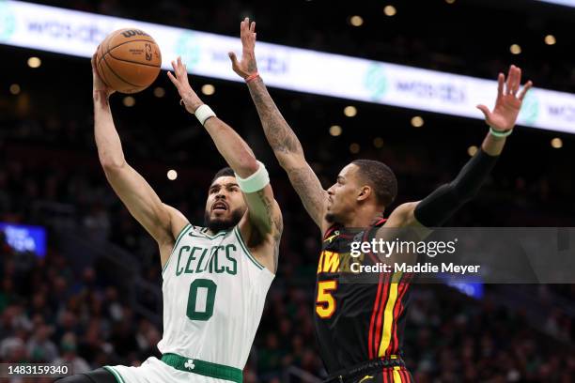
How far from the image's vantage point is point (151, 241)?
17438 millimetres

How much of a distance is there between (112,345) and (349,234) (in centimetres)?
797

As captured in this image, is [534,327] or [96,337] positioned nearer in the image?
[96,337]

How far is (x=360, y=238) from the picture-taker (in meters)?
5.30

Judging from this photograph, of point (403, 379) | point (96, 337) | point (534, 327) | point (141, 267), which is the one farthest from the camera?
point (534, 327)

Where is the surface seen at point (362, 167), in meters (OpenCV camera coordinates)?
(0.46, -0.15, 5.49)

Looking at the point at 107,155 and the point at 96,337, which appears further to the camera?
the point at 96,337

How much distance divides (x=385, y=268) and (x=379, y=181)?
1.95 feet

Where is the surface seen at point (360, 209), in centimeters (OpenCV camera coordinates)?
(44, 11, 543)

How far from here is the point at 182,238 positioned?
5984 mm

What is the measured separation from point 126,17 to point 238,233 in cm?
1136

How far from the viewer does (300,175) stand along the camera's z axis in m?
6.09

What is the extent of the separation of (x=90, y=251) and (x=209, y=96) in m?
7.44

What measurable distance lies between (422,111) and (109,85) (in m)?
12.9

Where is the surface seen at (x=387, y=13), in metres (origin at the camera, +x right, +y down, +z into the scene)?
(2.67, -4.75, 23.97)

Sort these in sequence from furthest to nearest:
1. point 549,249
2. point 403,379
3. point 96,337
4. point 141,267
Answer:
1. point 141,267
2. point 96,337
3. point 549,249
4. point 403,379

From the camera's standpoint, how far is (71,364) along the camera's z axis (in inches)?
443

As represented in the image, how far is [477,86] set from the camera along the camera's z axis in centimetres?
1888

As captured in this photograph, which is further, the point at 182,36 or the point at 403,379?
the point at 182,36

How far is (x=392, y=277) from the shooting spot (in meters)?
5.12

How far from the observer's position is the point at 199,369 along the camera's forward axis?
552 centimetres

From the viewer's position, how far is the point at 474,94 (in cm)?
1877

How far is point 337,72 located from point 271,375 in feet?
21.9
